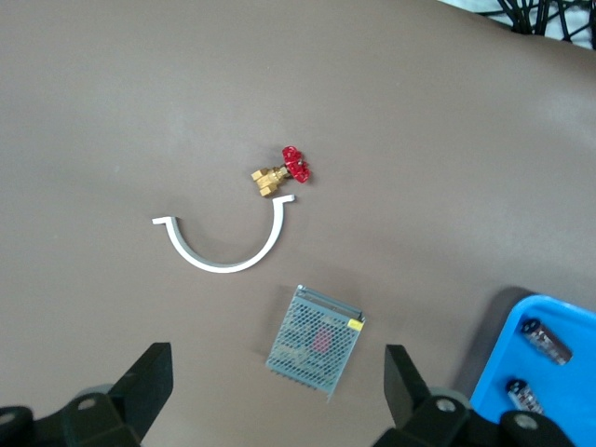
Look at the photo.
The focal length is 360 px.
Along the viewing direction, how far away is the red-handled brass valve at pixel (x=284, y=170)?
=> 0.476m
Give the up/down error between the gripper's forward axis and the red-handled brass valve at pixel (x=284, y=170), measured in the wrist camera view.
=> up 0.109m
